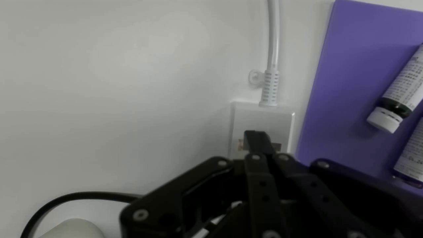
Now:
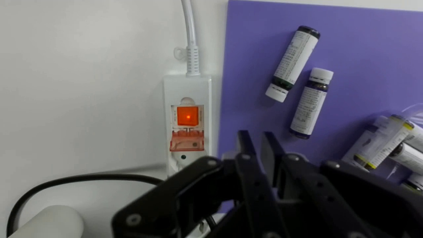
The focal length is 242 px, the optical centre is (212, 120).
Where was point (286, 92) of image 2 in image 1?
[400, 120]
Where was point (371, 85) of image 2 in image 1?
out of view
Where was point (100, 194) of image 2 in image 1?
hidden
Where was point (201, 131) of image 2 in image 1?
hidden
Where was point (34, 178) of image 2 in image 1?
[62, 184]
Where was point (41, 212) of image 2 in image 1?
[61, 227]
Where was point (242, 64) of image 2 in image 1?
[340, 80]
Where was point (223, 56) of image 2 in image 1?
[318, 67]
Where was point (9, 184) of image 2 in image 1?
[32, 187]
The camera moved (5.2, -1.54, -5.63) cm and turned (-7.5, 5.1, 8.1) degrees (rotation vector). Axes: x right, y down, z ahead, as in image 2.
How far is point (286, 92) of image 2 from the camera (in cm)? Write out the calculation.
In image 1: (400, 120)
Lens distortion: small
Without the rotation = (400, 120) rotated by (7.5, -5.1, -8.1) degrees = (366, 65)
Disparity in x = 366 - 286 = 80 px
Pixels from centre = 366 - 212 = 154 px
Depth = (focal length * move right - pixels from centre * move ahead) / disparity = (242 * 5.2 - 154 * (-5.63)) / 80 = (1258.4 - (-867.02)) / 80 = 2125.42 / 80 = 26.6 cm
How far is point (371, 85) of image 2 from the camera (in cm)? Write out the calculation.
In image 1: out of view, so can't triangulate
Estimated depth ~ 28.4 cm
